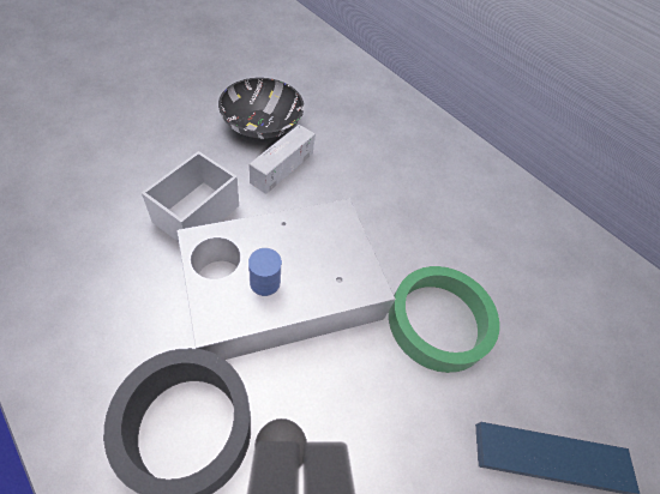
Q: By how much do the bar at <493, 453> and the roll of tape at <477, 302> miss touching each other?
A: About 4.4 cm.
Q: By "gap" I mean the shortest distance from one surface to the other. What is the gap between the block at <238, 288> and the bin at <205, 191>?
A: About 0.5 cm.
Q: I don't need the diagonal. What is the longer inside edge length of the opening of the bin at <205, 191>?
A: About 7.0 cm.
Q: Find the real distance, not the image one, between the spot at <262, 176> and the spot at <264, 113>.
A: About 13.5 cm.
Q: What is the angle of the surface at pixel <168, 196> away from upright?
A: About 0 degrees.
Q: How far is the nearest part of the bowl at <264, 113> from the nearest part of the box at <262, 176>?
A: About 0.6 cm.
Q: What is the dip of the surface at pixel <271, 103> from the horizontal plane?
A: About 31 degrees.
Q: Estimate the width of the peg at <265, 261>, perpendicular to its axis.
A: About 2.7 cm.
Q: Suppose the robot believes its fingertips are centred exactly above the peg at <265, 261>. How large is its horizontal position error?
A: About 16.6 cm.
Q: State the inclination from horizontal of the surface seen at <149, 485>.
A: About 0 degrees.
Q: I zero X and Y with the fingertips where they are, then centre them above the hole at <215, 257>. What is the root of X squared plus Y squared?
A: About 19.7 cm.
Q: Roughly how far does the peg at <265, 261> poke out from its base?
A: About 3.4 cm.
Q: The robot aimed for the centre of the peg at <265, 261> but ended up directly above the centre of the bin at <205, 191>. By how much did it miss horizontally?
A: About 13.0 cm.
